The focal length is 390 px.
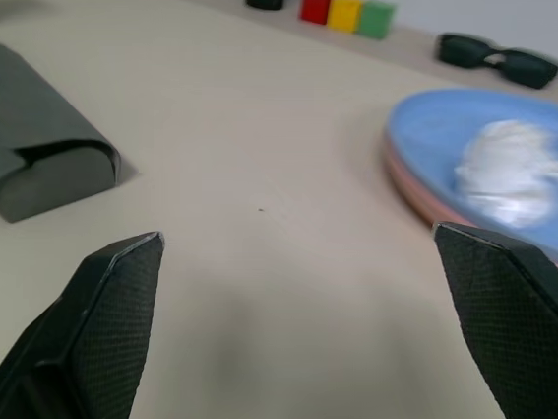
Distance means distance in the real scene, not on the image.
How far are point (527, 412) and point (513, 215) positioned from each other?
0.519 ft

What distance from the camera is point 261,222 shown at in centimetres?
20.5

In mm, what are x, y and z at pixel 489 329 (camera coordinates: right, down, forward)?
(42, 24, 78)

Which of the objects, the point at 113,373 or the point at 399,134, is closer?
the point at 113,373

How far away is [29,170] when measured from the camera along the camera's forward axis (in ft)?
0.58

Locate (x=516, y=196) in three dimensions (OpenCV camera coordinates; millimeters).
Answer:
(121, -6, 203)

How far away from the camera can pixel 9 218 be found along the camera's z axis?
0.591 ft

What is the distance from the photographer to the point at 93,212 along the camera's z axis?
195mm

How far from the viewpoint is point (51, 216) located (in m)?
0.19

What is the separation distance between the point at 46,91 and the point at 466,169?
258 millimetres

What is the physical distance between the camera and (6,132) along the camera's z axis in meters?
0.19

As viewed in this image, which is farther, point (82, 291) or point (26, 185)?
point (26, 185)

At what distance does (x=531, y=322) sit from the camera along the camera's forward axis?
0.07m

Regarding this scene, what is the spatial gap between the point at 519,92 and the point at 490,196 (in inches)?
12.35

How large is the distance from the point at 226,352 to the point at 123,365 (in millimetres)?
63

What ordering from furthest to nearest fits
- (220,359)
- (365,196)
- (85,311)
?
1. (365,196)
2. (220,359)
3. (85,311)

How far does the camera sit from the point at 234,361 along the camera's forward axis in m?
0.13

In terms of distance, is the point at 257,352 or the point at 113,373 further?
the point at 257,352

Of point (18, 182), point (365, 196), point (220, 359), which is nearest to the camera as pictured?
point (220, 359)

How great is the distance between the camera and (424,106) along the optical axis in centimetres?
29.8

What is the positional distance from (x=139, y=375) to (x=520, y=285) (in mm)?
75

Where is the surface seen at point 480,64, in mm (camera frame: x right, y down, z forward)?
(248, -178, 491)

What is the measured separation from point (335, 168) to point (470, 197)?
3.21 inches
